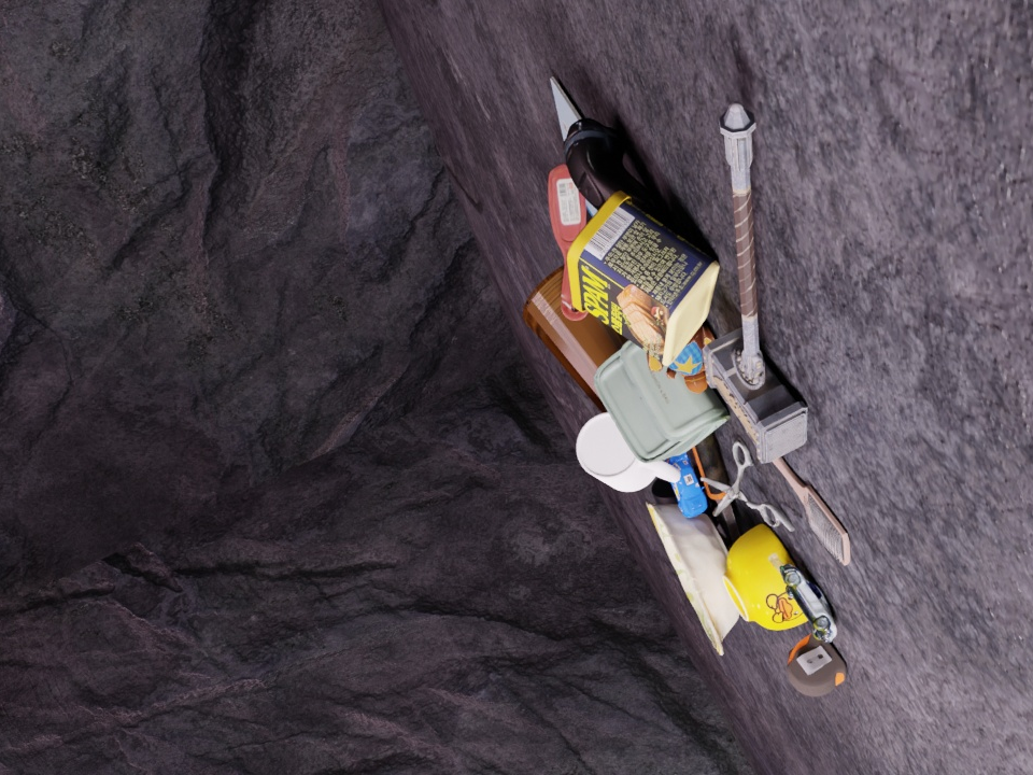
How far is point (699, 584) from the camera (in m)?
1.159
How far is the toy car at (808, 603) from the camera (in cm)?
99.4
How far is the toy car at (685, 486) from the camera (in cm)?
112.3
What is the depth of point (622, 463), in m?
1.066
